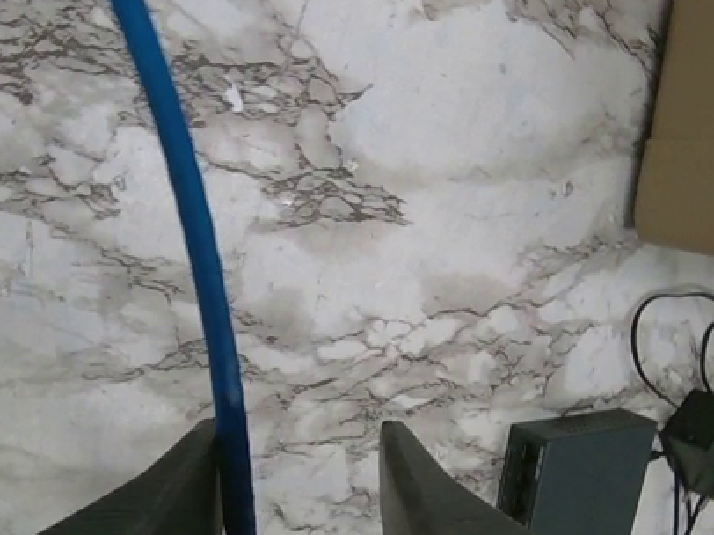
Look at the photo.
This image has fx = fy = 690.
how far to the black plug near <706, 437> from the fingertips approximately 379 mm
